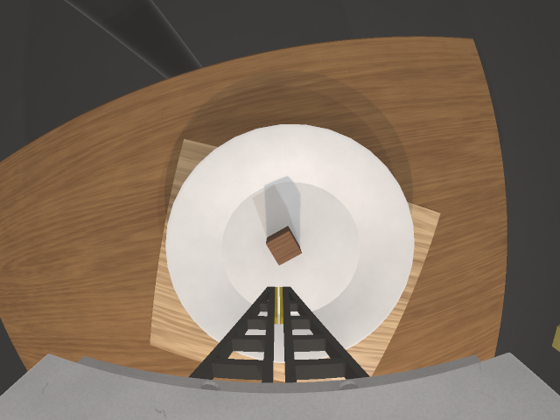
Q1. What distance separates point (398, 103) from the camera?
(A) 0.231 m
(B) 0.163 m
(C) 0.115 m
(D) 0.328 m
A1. (A) 0.231 m

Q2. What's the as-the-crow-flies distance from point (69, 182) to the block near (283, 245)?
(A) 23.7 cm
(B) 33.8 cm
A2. (A) 23.7 cm

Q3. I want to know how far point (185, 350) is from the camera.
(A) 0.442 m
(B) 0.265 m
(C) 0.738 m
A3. (B) 0.265 m

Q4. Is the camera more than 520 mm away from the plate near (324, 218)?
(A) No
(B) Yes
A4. (A) No

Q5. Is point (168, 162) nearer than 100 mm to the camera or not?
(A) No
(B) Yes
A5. (A) No

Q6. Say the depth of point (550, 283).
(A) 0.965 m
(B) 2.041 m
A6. (A) 0.965 m

